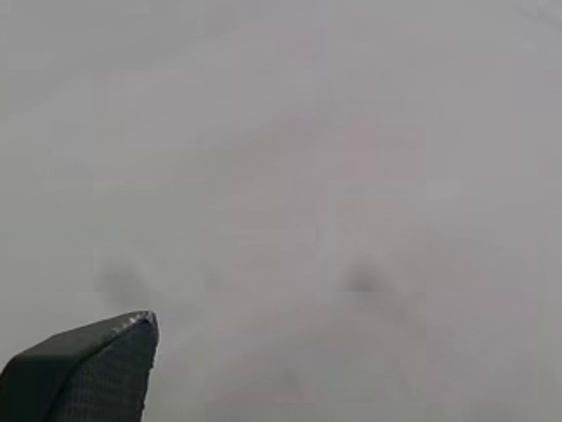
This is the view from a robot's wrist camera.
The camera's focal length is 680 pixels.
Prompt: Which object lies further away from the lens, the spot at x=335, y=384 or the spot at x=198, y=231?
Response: the spot at x=198, y=231

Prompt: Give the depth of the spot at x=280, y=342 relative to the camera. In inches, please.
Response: 5.4 inches

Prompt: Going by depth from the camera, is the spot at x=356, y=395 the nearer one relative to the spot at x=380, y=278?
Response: yes

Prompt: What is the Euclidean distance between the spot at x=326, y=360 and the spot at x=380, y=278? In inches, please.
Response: 1.1 inches

